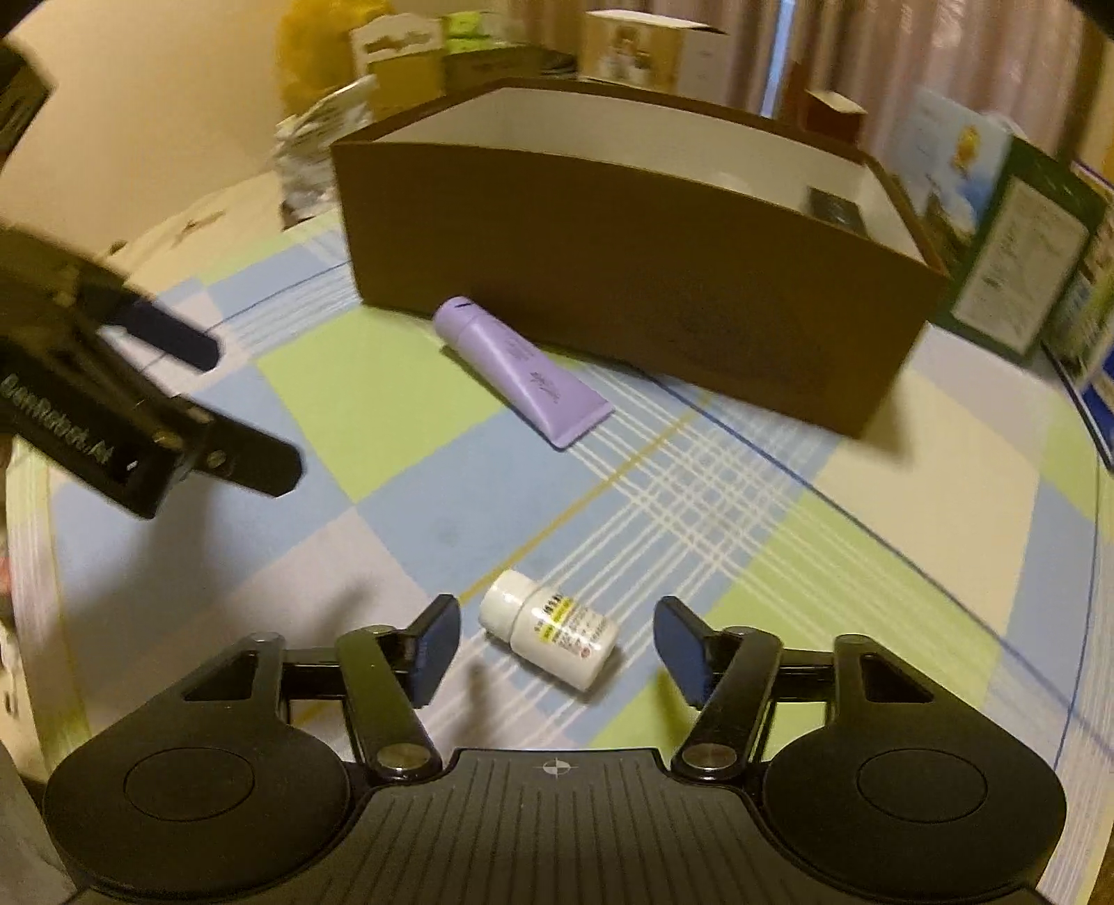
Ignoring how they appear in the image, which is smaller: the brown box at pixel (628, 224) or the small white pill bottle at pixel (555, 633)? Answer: the small white pill bottle
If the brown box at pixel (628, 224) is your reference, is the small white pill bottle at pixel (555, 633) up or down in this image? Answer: down
